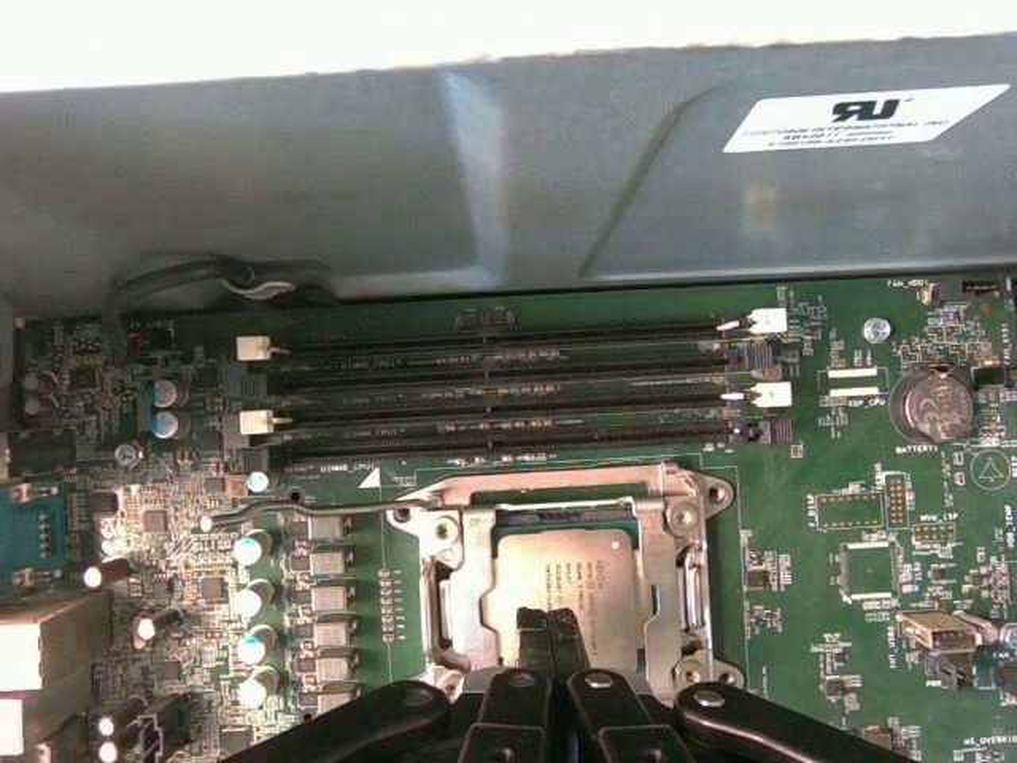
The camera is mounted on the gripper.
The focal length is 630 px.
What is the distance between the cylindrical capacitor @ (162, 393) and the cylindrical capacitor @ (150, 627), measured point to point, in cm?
approx 7 cm
